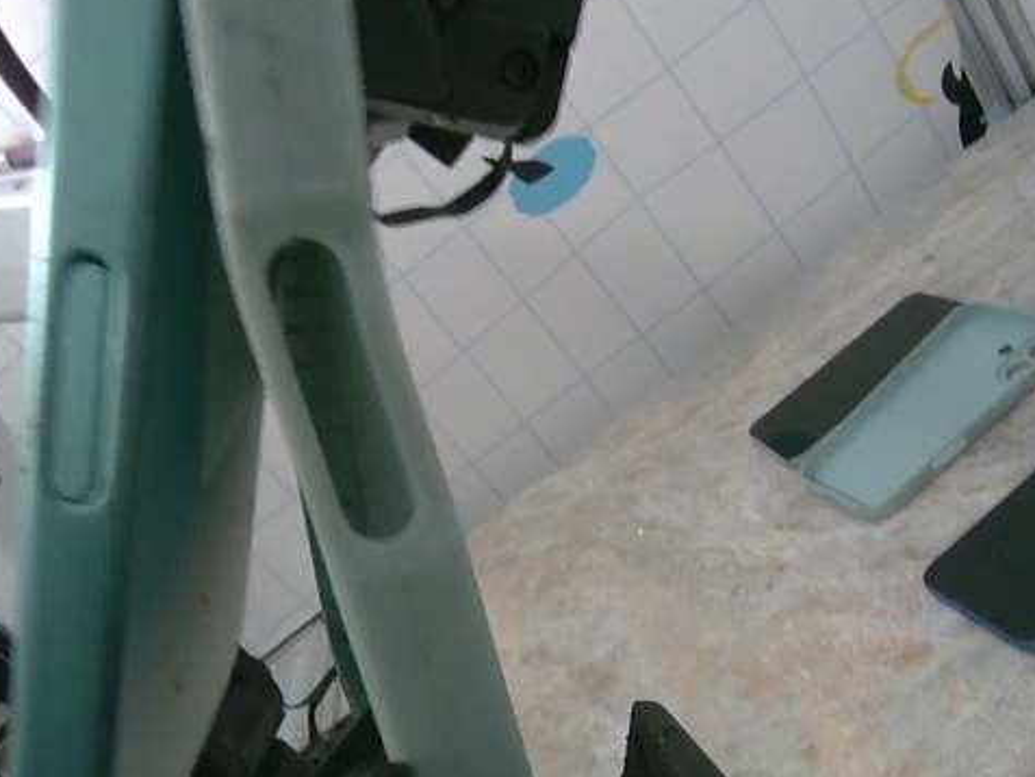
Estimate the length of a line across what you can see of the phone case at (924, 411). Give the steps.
Physical size ≈ 15.2 cm
Endpoints: (831, 497), (1033, 313)
Apparent size = sqrt((1033 - 831)^2 + (497 - 313)^2) = 273 px
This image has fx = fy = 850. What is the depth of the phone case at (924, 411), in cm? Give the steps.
Depth = focal length * physical size / apparent size = 850 * 15.2 / 273 = 47.3 cm
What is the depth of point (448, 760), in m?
0.08
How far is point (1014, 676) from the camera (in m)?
0.33
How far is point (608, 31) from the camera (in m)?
0.70
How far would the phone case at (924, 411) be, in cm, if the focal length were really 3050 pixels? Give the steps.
Depth = focal length * physical size / apparent size = 3050 * 15.2 / 273 = 169.8 cm
